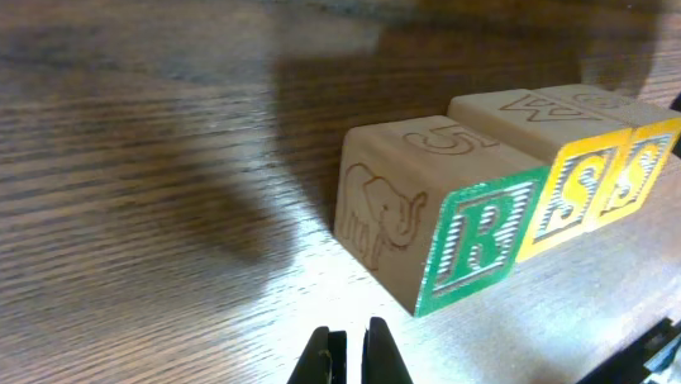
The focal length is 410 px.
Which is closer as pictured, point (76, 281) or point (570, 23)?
point (76, 281)

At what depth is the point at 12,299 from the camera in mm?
67

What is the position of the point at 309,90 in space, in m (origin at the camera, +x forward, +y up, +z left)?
(0.079, 0.019, 0.006)

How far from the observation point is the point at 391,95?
0.298 feet

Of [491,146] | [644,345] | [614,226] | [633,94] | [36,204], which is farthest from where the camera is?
[644,345]

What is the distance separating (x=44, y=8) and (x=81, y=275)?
0.043 m

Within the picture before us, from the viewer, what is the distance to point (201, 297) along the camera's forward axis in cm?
8.8

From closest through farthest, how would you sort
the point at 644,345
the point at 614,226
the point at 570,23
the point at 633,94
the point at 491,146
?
the point at 491,146 < the point at 570,23 < the point at 633,94 < the point at 614,226 < the point at 644,345

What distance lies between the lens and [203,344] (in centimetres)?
9.5

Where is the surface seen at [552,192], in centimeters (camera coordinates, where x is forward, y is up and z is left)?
(8.5, 0.0, -4.4)

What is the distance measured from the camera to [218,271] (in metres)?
0.088

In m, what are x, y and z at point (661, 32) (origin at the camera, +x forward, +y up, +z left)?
(0.143, 0.055, -0.111)

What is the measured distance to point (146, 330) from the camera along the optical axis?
0.084 metres

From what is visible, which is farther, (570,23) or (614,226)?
(614,226)

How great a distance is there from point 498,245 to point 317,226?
0.040 m

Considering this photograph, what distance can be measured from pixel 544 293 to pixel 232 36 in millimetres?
198

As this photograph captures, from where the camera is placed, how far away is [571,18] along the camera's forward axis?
113 mm

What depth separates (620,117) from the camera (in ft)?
0.322

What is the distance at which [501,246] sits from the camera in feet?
0.275

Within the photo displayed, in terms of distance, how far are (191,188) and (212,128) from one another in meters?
0.012

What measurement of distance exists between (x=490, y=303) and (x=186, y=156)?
14.5cm

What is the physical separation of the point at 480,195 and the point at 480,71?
0.045 meters

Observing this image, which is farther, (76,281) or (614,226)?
(614,226)
